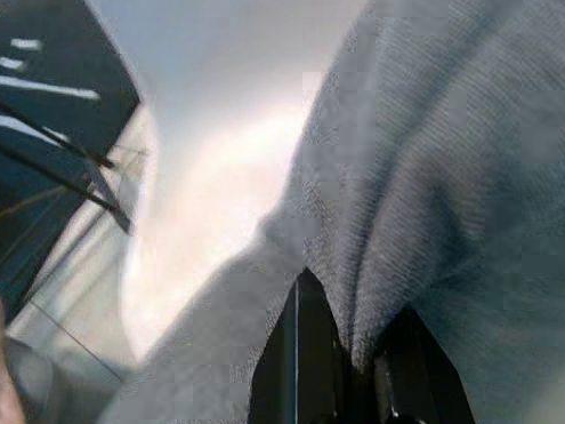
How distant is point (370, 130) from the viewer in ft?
0.263

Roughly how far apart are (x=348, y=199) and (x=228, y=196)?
0.596m

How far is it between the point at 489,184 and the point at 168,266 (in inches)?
25.03

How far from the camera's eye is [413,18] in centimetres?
8.6

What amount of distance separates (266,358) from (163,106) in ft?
2.162

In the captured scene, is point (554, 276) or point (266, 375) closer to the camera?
point (266, 375)

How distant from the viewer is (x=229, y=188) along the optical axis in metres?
0.670

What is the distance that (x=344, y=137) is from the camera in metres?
0.084

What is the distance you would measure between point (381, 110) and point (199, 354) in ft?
0.236

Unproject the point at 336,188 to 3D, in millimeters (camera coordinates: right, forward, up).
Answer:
(9, 80, 4)

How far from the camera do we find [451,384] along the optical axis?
63 mm

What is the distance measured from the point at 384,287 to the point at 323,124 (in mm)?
37

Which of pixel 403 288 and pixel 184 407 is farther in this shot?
pixel 184 407

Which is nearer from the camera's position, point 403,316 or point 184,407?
point 403,316

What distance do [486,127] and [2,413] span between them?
938 millimetres

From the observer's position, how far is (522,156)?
0.246ft

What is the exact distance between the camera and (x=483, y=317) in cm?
10.2

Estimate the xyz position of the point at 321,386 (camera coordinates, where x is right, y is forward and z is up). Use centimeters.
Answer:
(0.6, 6.9, -2.6)

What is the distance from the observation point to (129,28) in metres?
0.600

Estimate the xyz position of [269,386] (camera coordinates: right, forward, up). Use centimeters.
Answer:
(-0.2, 7.2, -2.7)

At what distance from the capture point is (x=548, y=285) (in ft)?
0.347
